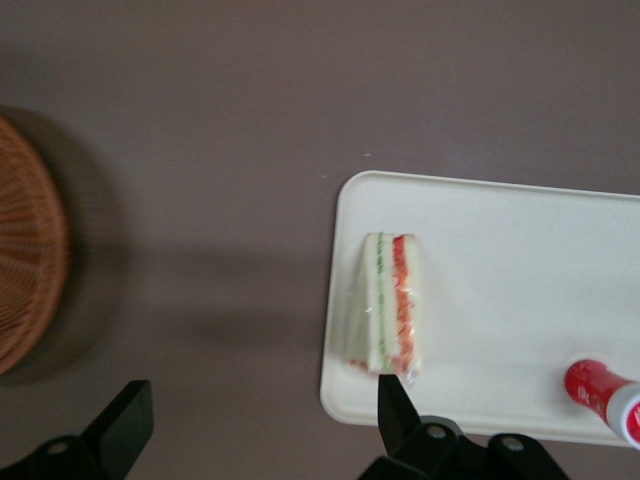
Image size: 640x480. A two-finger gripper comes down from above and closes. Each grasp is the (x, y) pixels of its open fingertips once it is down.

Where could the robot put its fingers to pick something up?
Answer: [[352, 331], [426, 345]]

